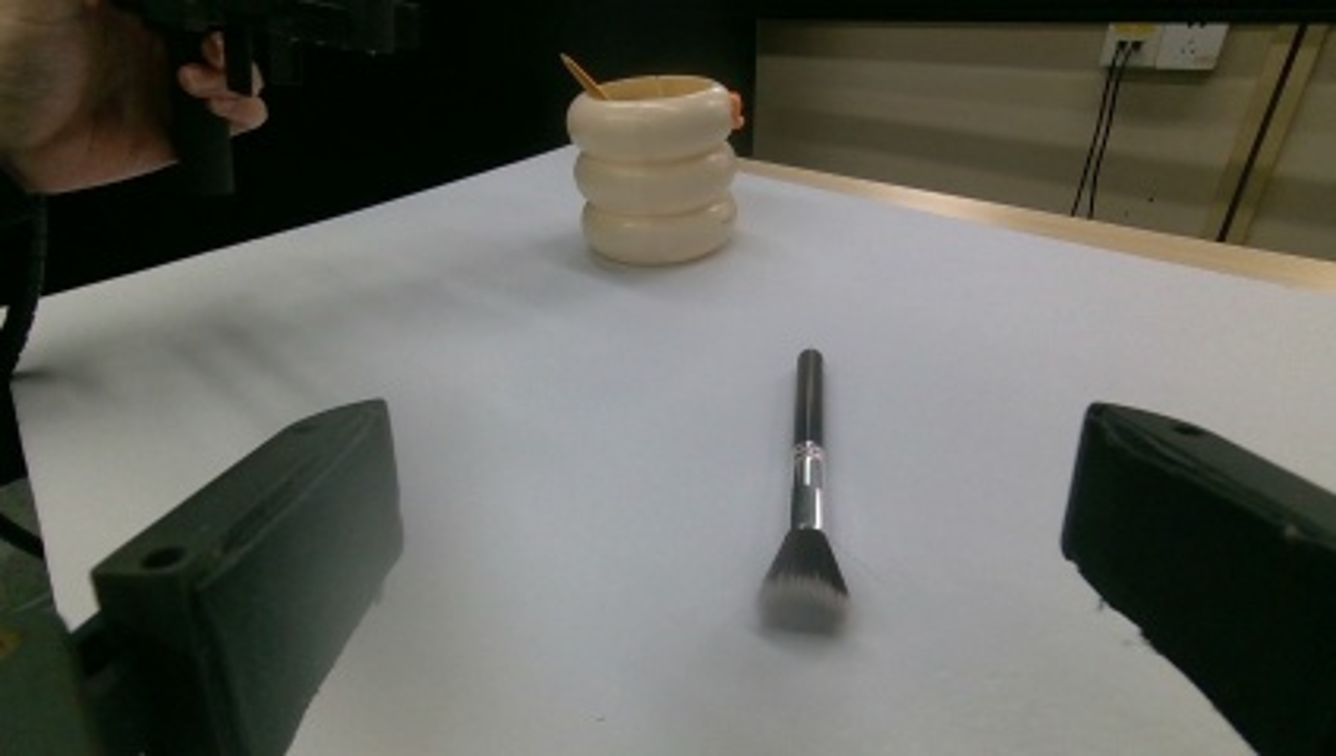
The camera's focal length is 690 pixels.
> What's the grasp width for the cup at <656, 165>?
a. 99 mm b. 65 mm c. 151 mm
a
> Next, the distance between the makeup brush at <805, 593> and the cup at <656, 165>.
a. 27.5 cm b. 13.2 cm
a
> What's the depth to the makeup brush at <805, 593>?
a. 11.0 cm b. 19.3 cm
b
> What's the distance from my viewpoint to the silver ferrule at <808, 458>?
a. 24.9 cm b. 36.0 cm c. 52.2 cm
a
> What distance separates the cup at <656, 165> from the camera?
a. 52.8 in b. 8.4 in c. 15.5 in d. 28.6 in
c
